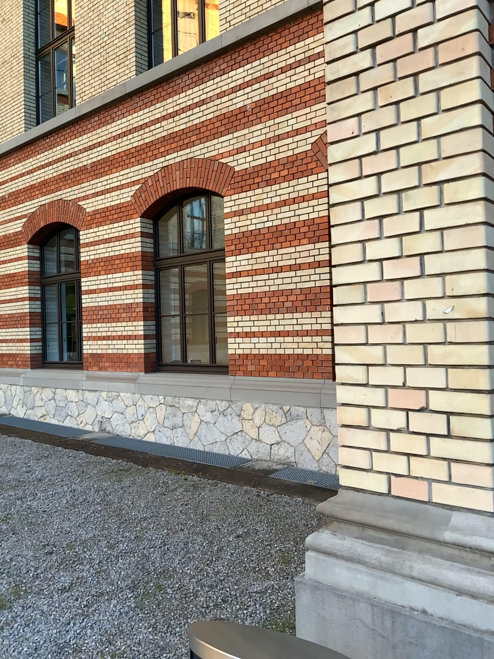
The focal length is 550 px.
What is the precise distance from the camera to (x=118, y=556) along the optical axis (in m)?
3.91

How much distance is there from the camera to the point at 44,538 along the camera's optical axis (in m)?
4.25

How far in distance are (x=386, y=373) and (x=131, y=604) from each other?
7.90 feet

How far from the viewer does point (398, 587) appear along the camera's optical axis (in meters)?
1.64

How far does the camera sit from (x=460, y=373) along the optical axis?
5.33 ft

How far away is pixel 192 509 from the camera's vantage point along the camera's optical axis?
4758mm

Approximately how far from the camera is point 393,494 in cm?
177

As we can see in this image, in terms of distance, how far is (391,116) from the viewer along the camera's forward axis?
5.74 ft

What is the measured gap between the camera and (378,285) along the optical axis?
1.79 meters

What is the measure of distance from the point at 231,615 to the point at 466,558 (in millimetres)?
1898

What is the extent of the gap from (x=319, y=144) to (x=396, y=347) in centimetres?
111

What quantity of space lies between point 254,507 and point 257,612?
1703mm

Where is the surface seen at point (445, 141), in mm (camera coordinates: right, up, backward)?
(597, 542, -1638)

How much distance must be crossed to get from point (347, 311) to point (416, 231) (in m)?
0.35

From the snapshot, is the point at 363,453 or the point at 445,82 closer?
the point at 445,82

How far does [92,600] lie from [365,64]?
3.25 metres

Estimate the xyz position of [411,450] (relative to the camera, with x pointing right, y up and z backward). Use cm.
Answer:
(52, -40, -172)

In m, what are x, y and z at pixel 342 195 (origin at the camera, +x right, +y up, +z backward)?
(0.33, 0.43, -1.88)

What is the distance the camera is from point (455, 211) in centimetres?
163
